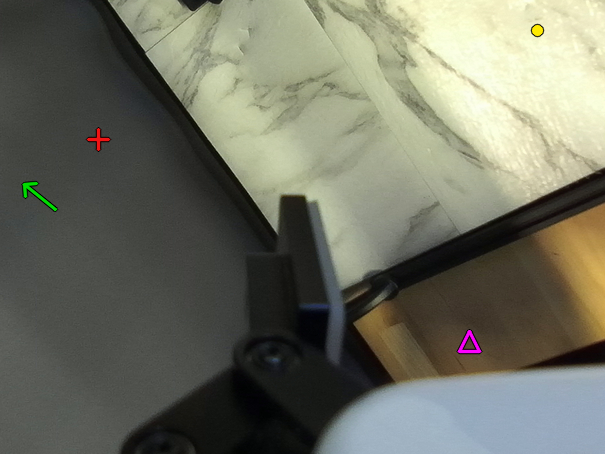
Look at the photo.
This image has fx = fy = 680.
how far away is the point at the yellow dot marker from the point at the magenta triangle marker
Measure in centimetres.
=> 31.0 cm
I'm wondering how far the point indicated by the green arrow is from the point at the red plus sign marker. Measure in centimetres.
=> 9.9 cm
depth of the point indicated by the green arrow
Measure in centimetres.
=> 49.9 cm
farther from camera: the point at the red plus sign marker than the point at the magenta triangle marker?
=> no
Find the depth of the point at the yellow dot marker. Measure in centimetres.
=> 57.8 cm
